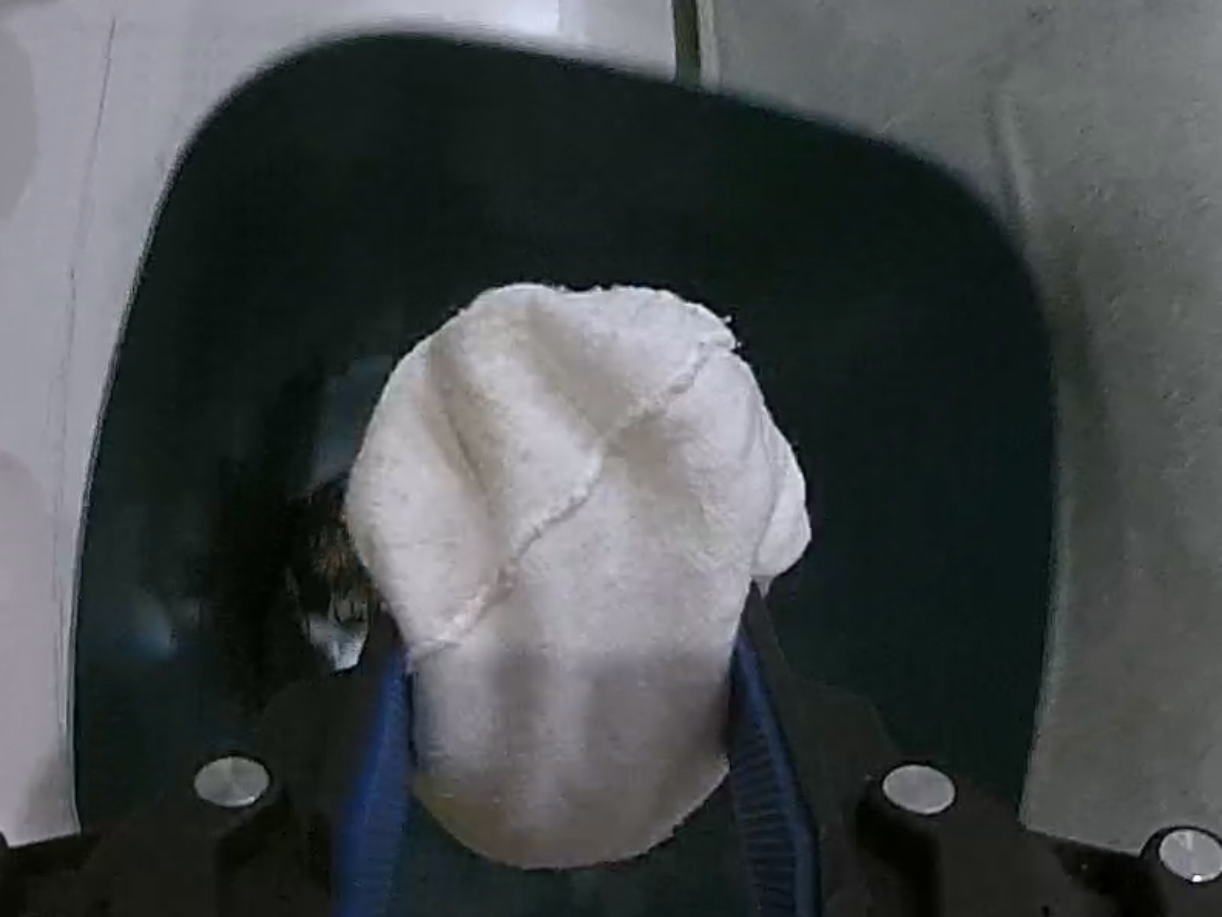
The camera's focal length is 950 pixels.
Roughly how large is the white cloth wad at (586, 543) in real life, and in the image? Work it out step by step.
Actual span ≈ 7.6 cm
Edges: (513, 285), (669, 836)
Apparent span = √((669 − 513)² + (836 − 285)²) = 573 px
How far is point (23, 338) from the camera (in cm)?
43.7
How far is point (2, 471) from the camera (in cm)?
42.3
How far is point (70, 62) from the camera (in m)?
0.465
